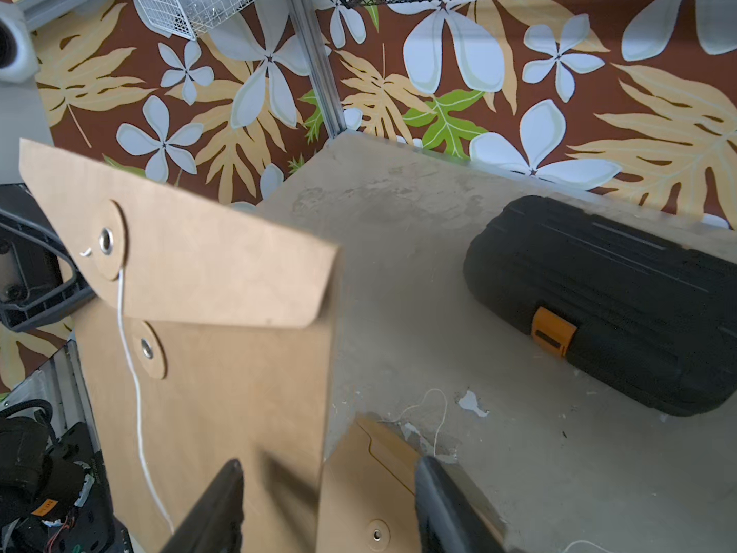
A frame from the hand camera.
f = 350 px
Horizontally, the orange latch falls on this side of the gripper in the photo: right
Carrying the orange latch to the black case at column 676, row 317 means a horizontal move to the right in the frame.
